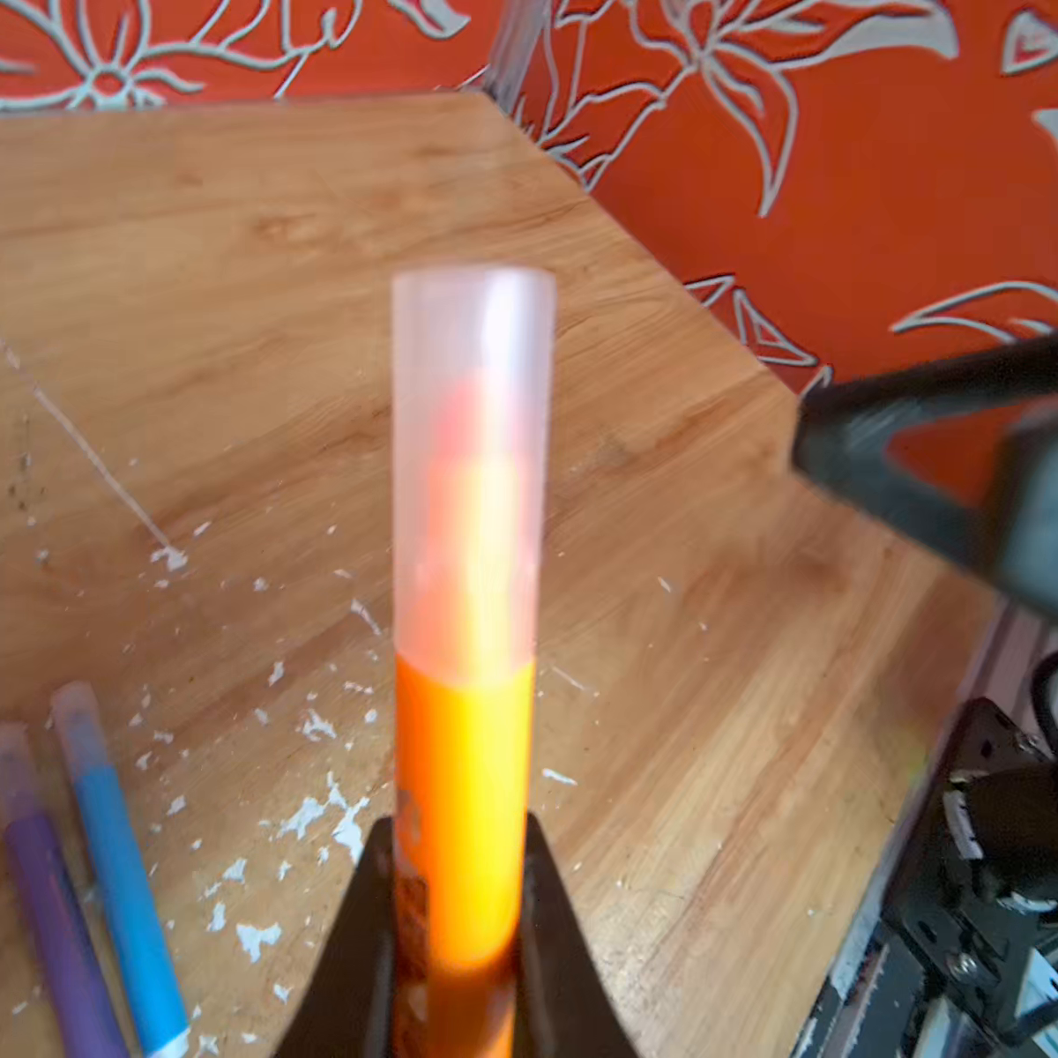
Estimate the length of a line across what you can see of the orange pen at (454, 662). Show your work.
Actual size ≈ 1.4 cm
Opposite edges: (396, 662), (533, 662)
Apparent size = 533 − 396 = 137 px
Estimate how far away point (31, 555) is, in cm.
28.3
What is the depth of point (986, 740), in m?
0.401
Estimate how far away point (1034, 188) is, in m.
0.466
